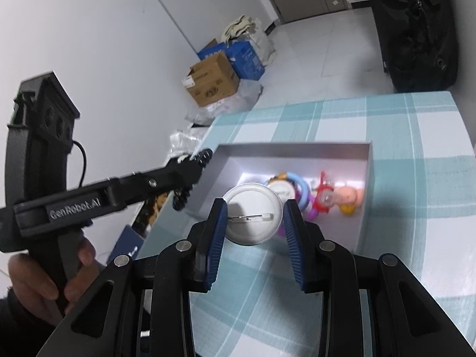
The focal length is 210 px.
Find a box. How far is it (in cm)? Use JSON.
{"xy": [211, 79], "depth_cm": 112.1}
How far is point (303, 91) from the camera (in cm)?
112.9
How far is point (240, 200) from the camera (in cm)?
13.3
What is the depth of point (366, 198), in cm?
13.9
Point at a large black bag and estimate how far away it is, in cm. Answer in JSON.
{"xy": [395, 3], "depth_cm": 25.0}
